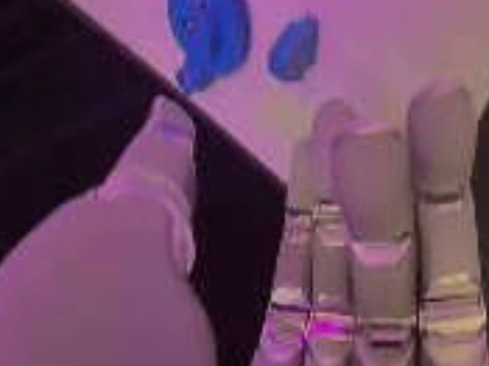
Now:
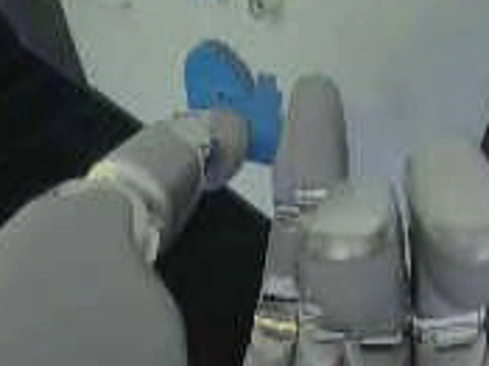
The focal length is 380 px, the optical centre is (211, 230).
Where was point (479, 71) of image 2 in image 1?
out of view
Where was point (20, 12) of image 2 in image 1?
out of view
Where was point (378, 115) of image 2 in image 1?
[381, 34]
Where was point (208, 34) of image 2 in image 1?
out of view
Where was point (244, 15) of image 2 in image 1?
out of view
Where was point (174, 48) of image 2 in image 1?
out of view
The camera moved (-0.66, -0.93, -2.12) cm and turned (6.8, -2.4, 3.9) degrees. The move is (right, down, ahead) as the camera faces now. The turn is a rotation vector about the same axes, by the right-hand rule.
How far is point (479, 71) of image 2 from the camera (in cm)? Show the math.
Match in image 1: out of view, so can't triangulate
Depth ≈ 11.2 cm
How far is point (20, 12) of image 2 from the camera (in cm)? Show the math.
Match in image 1: out of view, so can't triangulate
Depth ≈ 47.7 cm
